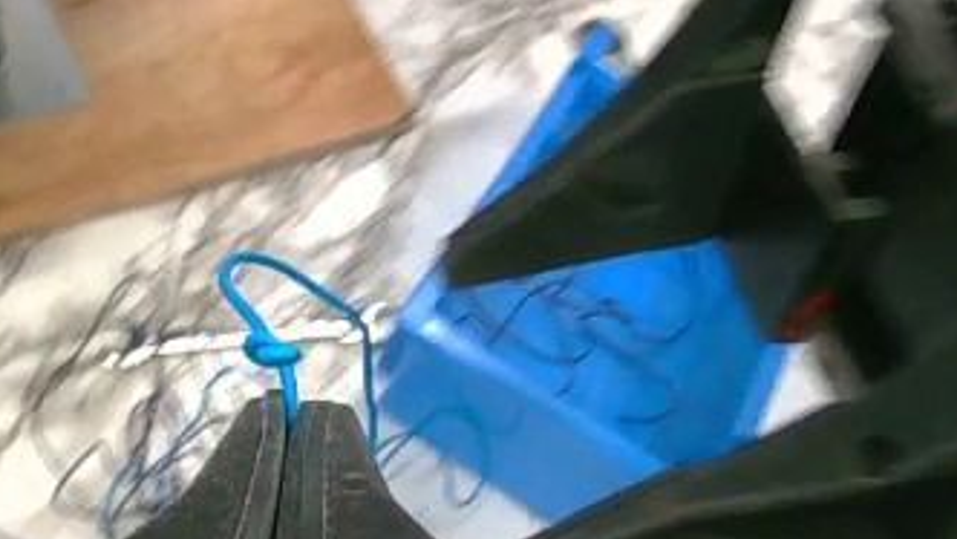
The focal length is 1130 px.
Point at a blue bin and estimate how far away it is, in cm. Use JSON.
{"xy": [595, 373], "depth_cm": 59.1}
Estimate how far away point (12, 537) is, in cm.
49.3
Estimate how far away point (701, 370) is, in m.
0.580
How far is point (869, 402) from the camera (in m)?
0.206
